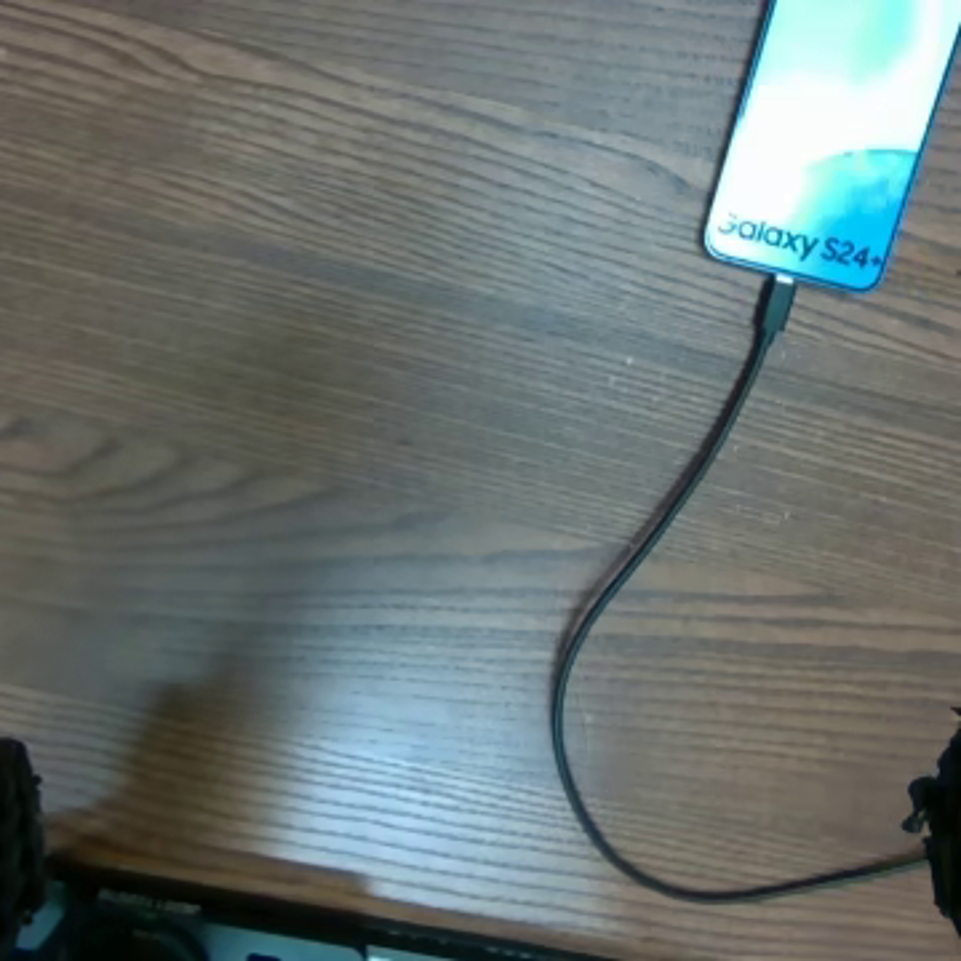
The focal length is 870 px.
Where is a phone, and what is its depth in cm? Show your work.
Pixel: (852, 54)
Opposite edges: (744, 101), (918, 152)
Apparent span = sqrt((918 - 744)^2 + (152 - 101)^2) = 181 px
Actual span ≈ 7.3 cm
Distance = focal length * actual span / apparent span = 870 * 7.3 / 181 = 35.1 cm
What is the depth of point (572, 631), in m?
0.388
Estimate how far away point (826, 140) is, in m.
0.338
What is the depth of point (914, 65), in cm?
33.3
